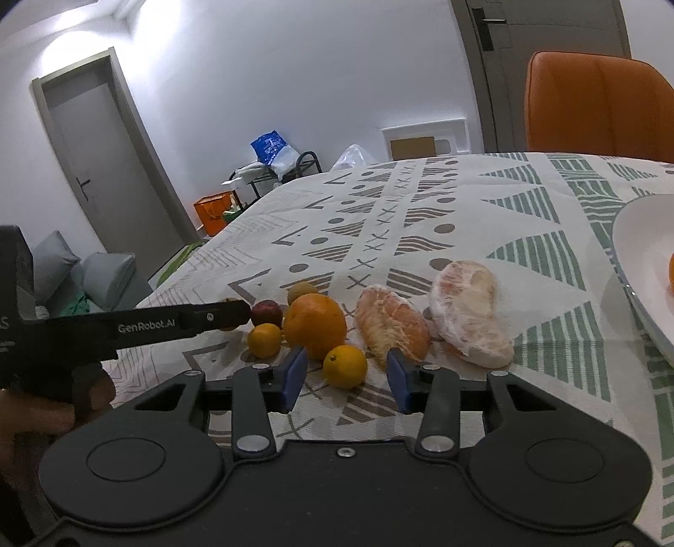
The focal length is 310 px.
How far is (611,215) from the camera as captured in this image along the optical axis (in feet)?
0.684

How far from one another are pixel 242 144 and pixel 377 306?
2.178 metres

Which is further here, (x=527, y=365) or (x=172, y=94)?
(x=172, y=94)

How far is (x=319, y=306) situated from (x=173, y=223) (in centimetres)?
287.7

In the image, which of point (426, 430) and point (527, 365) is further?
point (527, 365)

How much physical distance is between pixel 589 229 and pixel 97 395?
370 millimetres

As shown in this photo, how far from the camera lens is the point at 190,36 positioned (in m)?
1.514

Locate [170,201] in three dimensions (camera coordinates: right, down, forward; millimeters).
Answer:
(-1550, -672, 2403)

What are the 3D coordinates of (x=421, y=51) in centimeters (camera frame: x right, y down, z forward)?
(36.7, -111.7, 122.4)

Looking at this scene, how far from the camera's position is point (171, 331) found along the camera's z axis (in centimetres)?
14.1

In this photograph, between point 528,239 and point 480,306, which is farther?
point 528,239

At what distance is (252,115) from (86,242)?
161.9 cm

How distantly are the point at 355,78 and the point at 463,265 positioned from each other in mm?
1634

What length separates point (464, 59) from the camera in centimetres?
116.7

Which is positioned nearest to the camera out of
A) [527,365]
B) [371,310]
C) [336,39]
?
[527,365]

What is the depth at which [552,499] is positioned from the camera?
34 mm

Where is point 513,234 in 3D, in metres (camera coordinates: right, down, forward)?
(0.136, -0.035, 0.229)

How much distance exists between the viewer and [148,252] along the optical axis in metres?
2.343

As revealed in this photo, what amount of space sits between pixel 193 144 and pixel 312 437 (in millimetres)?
2627

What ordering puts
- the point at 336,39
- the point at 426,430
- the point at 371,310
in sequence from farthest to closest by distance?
the point at 336,39 > the point at 371,310 > the point at 426,430

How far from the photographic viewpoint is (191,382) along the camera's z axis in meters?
0.079

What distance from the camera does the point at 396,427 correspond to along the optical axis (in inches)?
5.75

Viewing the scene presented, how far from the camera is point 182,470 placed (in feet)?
0.144
